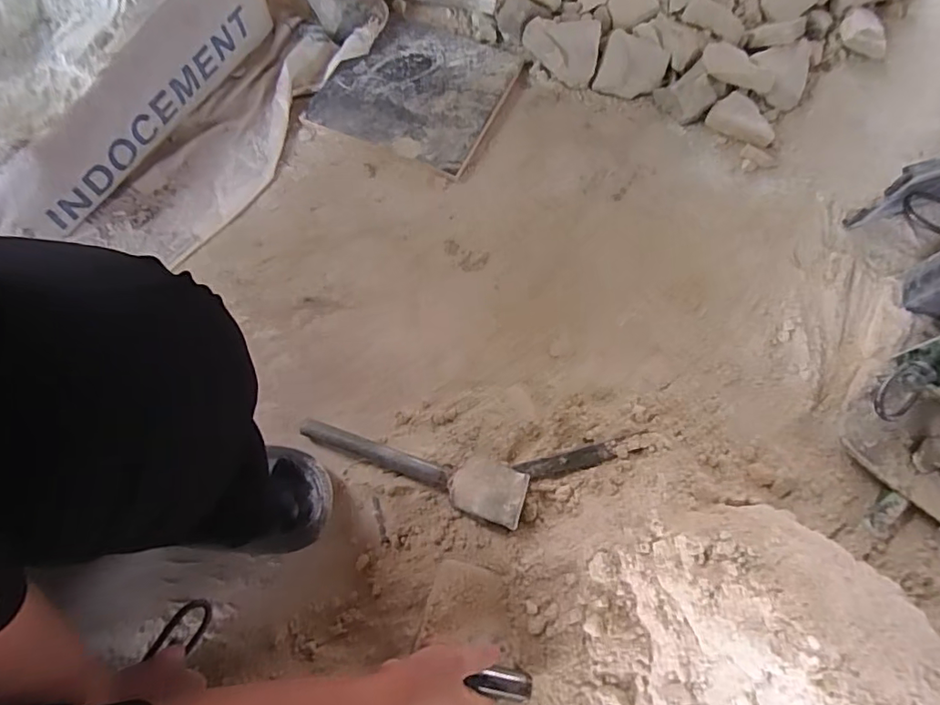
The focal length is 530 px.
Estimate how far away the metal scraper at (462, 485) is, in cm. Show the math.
Opposite edges: (301, 424), (524, 504)
True size ≈ 26.1 cm
Apparent size = √((524 − 301)² + (504 − 424)²) = 237 px
Depth = focal length × true size / apparent size = 530 × 26.1 / 237 = 58.4 cm
